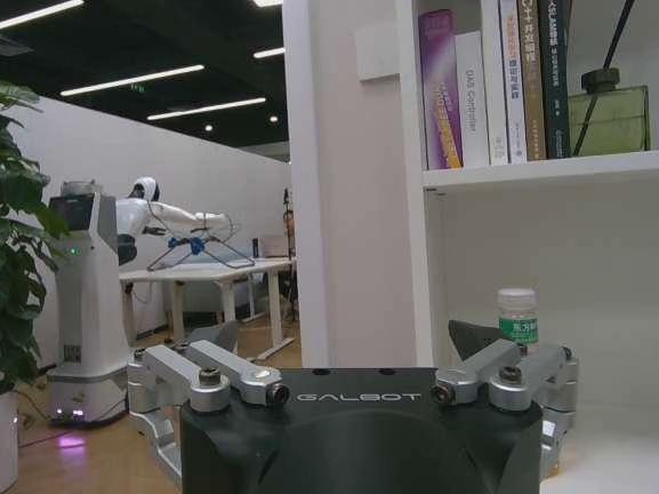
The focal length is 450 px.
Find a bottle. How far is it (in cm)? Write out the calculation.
Location: (516, 302)
Edge pixels: (499, 321), (535, 319)
Span in pixels = sqrt((535 - 499)^2 + (321 - 319)^2) = 36 px
Actual span: about 3.8 cm
Depth = focal length * actual span / span in pixels = 450 * 3.8 / 36 = 47.5 cm
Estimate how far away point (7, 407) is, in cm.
185.4
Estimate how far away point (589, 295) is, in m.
0.662
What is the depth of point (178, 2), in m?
5.101
